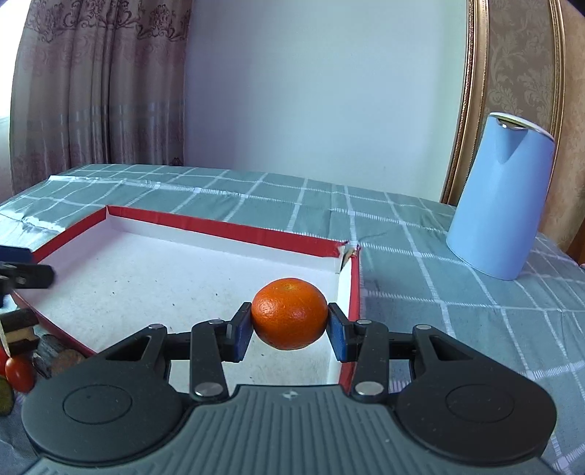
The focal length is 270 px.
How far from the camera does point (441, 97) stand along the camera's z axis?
75.3cm

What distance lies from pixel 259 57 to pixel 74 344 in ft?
3.864

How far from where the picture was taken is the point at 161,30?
0.856 meters

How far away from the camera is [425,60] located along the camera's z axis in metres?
0.720

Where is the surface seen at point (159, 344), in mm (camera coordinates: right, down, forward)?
(-41, 31, 75)

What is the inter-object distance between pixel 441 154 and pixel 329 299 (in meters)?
0.867

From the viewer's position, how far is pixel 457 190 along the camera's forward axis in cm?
77.4

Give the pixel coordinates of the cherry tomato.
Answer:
(19, 372)

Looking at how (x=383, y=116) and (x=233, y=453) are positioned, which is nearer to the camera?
(x=233, y=453)

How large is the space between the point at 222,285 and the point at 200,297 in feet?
0.082

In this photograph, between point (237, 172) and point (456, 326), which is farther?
point (237, 172)

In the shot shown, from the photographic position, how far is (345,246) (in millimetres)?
272

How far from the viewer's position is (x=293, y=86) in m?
0.962

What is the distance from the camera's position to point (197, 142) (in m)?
1.236

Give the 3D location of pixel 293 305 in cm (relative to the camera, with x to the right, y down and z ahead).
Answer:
(0.2, 2.7, 11.9)

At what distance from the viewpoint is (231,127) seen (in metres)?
1.138

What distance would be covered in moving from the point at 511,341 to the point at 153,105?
4.653ft

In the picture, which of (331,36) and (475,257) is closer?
(475,257)
